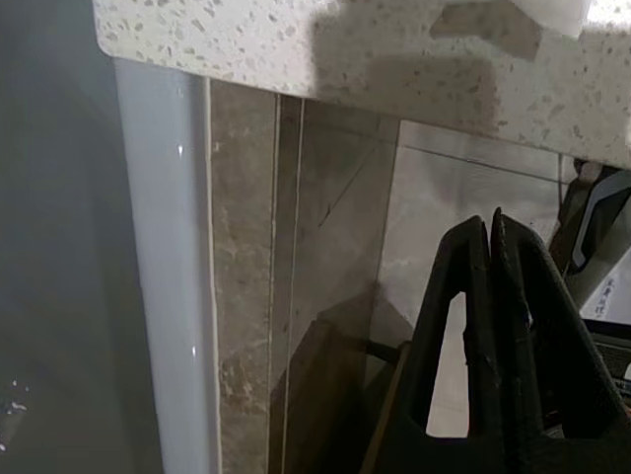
<question>Quick one: depth of point x=321, y=317? I need it in centimeters. Number only.</question>
<answer>91.5</answer>
<question>is point x=324, y=232 behind point x=231, y=12 depth-wise
Return a boolean.</question>
<answer>True</answer>
<question>the depth at point x=349, y=7? I need it in centimeters. Number only.</question>
<answer>24.6</answer>
<question>Tell me the distance from the viewpoint to point x=585, y=269. I need it in centimeters. Number only.</question>
<answer>97.3</answer>
